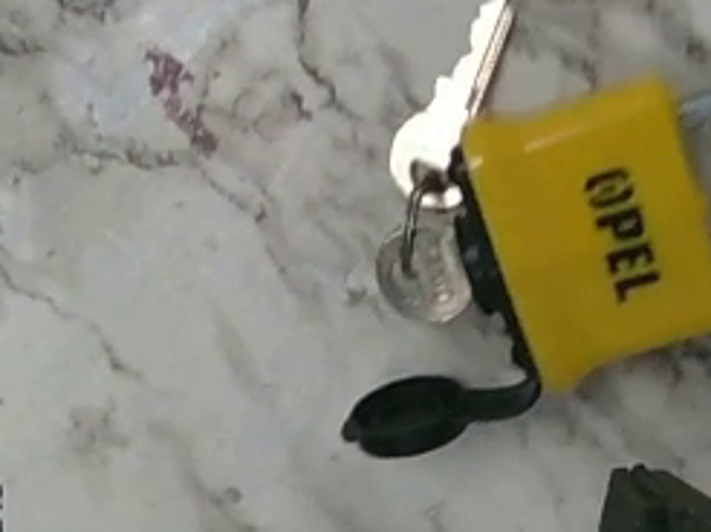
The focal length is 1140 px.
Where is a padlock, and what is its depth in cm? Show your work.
Pixel: (585, 226)
Edges: (577, 102), (678, 342)
Size in pixels = √((678 - 577)² + (342 - 102)²) = 260 px
True size ≈ 4.3 cm
Distance from the camera = focal length × true size / size in pixels = 1140 × 4.3 / 260 = 18.9 cm
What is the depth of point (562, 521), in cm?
22.6
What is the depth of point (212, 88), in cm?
23.5
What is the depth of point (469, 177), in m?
0.19
